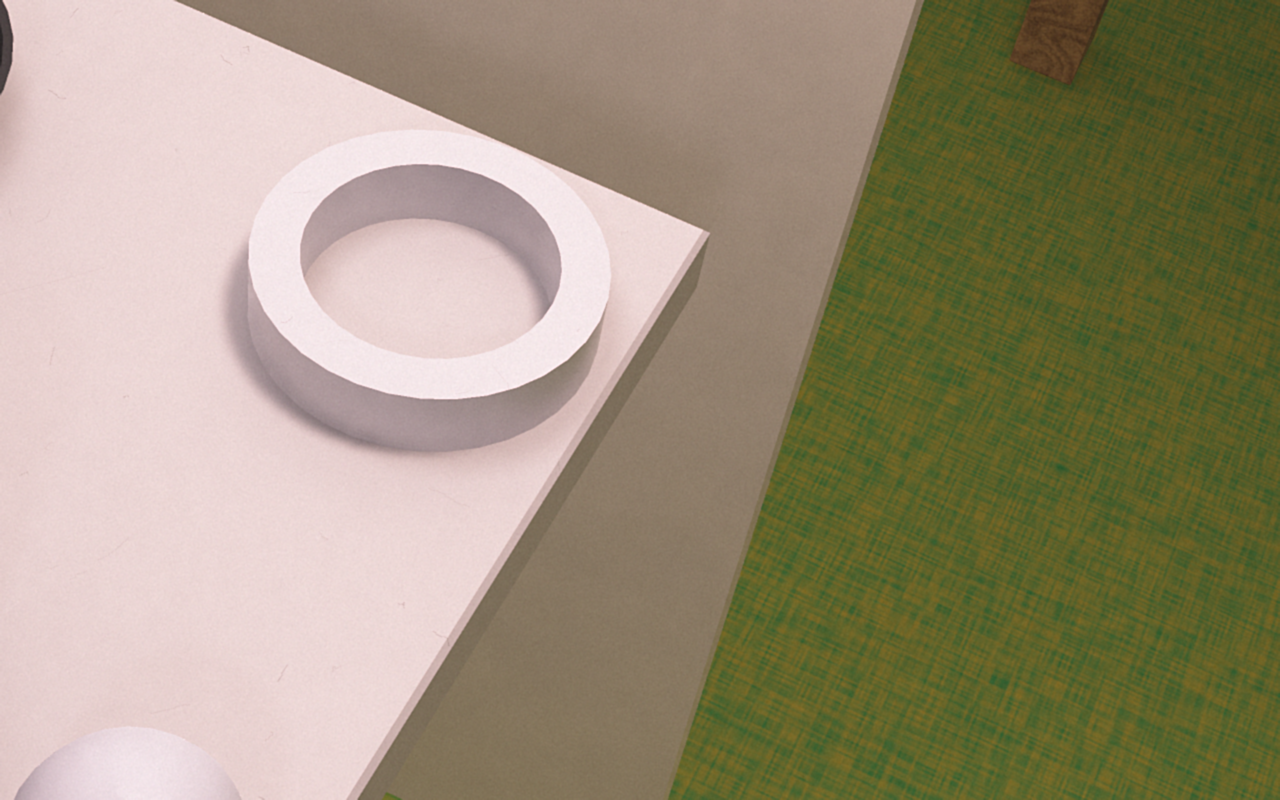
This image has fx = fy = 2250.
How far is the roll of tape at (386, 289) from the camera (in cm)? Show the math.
True size ≈ 10.3 cm
Opposite edges: (248, 285), (607, 296)
Size in the image = √((607 − 248)² + (296 − 285)²) = 359 px
Distance = focal length × true size / size in the image = 2250 × 10.3 / 359 = 64.6 cm
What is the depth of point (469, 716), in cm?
139.0
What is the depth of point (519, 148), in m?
1.021
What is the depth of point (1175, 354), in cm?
186.4
